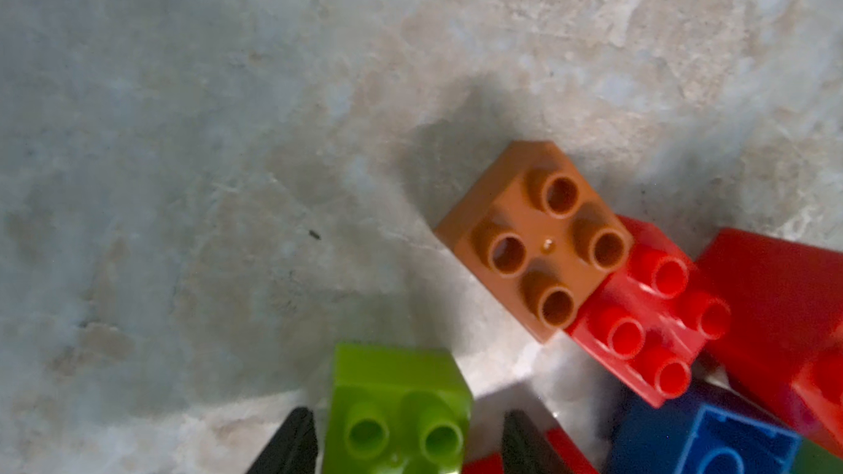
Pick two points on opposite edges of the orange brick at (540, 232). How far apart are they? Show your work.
True size ~ 3.0 cm
Endpoints: (486, 286), (589, 185)
Size in pixels = sqrt((589 - 486)**2 + (286 - 185)**2) = 144 px
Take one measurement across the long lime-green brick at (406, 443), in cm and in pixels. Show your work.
True size ~ 3.0 cm
Endpoints: (327, 433), (463, 451)
Size in pixels = sqrt((463 - 327)**2 + (451 - 433)**2) = 137 px
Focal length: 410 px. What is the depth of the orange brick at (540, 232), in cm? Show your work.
Distance = focal length * true size / size in pixels = 410 * 3.0 / 144 = 8.5 cm
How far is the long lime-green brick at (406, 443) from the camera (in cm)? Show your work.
Distance = focal length * true size / size in pixels = 410 * 3.0 / 137 = 9.0 cm
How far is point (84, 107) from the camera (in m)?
0.093
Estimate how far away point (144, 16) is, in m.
0.093
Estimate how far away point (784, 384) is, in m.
0.086
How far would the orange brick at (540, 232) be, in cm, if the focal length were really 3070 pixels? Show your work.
Distance = focal length * true size / size in pixels = 3070 * 3.0 / 144 = 64.0 cm
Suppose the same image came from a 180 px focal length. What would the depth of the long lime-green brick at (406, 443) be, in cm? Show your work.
Distance = focal length * true size / size in pixels = 180 * 3.0 / 137 = 3.9 cm
